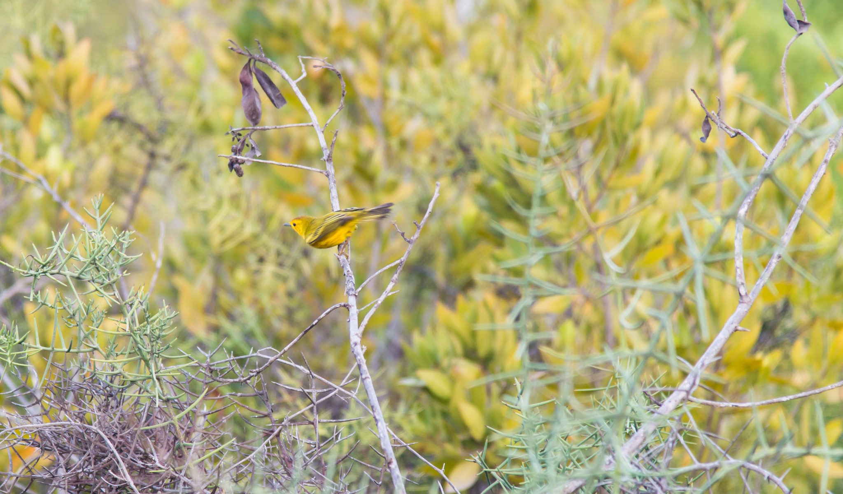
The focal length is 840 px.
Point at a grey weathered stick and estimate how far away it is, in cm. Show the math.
Location: (400, 261)
Edges: (360, 335), (437, 182)
Size in the image = sqrt((437 - 360)**2 + (335 - 182)**2) = 171 px
True size ~ 15.8 cm
Depth = focal length * true size / size in the image = 840 * 15.8 / 171 = 77.6 cm
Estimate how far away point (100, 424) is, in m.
0.772
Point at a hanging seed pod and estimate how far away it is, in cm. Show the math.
Location: (250, 96)
Edges: (246, 61), (254, 125)
Size in the image = sqrt((254 - 246)**2 + (125 - 61)**2) = 64 px
True size ~ 6.3 cm
Depth = focal length * true size / size in the image = 840 * 6.3 / 64 = 82.7 cm
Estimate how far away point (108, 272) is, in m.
0.786
